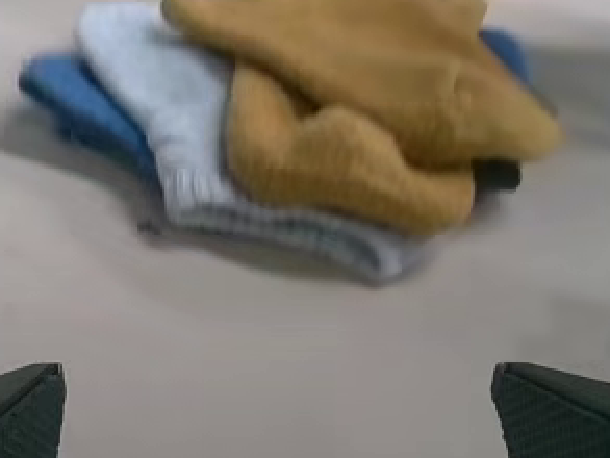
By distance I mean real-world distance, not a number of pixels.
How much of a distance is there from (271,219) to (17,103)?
11.9 cm

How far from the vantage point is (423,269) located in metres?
0.230

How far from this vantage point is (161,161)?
221mm

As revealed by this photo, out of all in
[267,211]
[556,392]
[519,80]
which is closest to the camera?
[556,392]

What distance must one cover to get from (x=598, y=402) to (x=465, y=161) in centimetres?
16.1

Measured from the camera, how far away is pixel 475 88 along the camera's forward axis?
243mm

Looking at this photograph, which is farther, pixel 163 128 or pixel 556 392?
pixel 163 128

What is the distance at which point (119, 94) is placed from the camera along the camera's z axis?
245 mm

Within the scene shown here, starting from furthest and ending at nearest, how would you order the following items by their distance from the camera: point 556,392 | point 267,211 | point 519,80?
point 519,80 → point 267,211 → point 556,392

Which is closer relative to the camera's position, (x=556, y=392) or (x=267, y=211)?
(x=556, y=392)

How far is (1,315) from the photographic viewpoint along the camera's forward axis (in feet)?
0.609

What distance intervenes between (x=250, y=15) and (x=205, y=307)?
119 millimetres

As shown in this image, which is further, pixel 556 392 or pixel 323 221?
pixel 323 221

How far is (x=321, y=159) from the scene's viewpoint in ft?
0.685

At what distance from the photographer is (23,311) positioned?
18.8 cm

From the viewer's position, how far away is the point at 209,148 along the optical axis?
223 millimetres

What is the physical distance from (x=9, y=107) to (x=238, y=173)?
0.368 feet

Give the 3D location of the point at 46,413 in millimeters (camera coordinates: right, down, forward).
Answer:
(-30, 22, 92)

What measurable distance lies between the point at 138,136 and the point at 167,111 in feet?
0.036

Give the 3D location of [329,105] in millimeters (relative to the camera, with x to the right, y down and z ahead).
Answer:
(6, -35, 241)

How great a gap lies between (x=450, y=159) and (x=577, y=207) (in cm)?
6.1

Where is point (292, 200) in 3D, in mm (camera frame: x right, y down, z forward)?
(-4, -7, 213)

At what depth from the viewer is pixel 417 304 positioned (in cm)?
21.5
